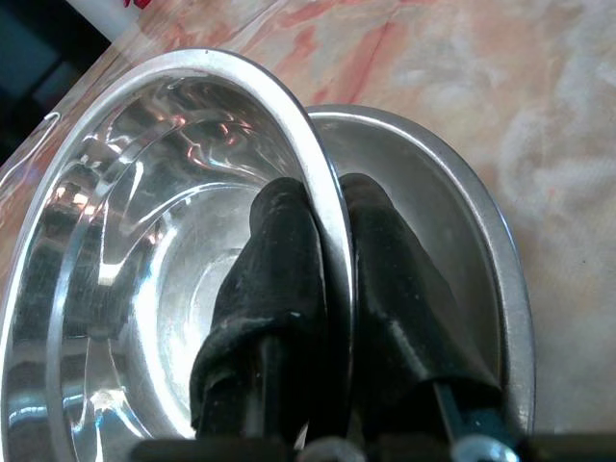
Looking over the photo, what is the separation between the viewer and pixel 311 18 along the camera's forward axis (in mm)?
285

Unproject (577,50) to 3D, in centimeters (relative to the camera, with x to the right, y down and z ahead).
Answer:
(10.2, -6.6, 14.6)

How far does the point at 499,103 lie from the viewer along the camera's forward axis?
0.506ft

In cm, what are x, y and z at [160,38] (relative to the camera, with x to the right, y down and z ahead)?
(-21.2, -27.3, 56.3)

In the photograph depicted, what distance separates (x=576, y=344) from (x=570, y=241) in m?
0.031

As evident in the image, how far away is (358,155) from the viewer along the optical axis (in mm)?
147

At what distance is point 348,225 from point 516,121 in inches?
4.43

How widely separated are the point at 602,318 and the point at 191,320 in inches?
5.13

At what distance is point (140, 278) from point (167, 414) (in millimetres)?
53

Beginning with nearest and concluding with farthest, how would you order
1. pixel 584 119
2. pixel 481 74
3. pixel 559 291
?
1. pixel 559 291
2. pixel 584 119
3. pixel 481 74

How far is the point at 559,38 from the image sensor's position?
0.500ft

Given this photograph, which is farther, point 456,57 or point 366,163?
point 456,57

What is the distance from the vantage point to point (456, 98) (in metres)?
0.167

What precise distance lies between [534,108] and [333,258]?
0.123 m

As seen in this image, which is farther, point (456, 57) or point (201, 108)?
point (456, 57)

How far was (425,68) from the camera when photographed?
185 mm

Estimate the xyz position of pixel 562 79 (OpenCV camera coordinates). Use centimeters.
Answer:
(9.5, -5.5, 14.4)

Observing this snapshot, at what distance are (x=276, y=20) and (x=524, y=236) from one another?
280 millimetres

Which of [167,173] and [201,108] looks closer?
[201,108]

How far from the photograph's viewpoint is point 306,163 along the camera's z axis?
0.075m

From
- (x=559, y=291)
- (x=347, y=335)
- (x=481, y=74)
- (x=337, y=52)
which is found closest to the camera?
(x=347, y=335)

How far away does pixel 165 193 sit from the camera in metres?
0.154

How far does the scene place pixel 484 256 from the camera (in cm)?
9.7
